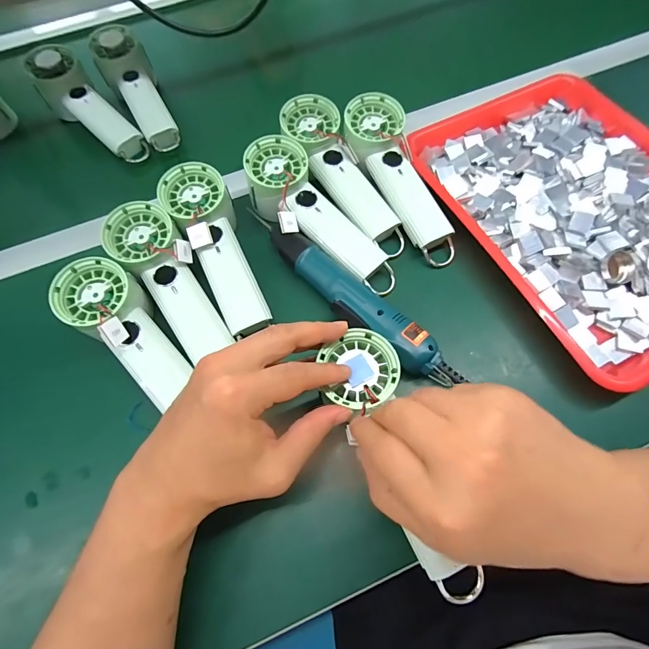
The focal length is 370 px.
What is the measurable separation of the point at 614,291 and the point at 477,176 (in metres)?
0.174

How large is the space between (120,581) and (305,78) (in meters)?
1.439

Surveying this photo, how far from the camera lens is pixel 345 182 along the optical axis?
0.383m

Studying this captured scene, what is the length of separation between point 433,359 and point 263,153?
10.36 inches

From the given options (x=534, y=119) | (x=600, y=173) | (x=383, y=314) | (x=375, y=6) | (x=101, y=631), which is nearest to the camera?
(x=101, y=631)

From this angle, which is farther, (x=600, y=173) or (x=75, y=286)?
(x=600, y=173)

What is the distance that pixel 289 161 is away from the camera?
1.232 ft

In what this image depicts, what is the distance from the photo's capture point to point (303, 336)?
0.257 metres

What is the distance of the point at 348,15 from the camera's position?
1161 mm

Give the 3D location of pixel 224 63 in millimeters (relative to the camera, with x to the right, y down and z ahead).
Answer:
(-309, -803, 1130)

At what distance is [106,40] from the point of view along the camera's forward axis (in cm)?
46.6

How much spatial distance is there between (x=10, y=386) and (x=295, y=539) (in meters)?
0.342

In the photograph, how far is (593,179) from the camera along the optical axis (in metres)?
0.393

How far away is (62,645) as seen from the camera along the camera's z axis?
0.198 m

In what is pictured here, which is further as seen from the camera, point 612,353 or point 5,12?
point 5,12

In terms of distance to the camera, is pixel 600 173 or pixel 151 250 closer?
pixel 151 250

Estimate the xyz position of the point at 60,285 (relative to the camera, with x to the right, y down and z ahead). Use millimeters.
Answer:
(-225, -33, 313)

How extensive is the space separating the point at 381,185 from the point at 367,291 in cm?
13.0

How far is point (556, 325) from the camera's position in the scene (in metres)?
0.316

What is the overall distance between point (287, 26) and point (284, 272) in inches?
45.75

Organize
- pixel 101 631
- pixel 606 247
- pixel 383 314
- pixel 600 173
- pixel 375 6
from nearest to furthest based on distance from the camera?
pixel 101 631 → pixel 383 314 → pixel 606 247 → pixel 600 173 → pixel 375 6

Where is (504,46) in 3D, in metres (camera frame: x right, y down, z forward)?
(0.650, -1.006, 1.329)

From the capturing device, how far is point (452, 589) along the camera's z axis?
243 mm
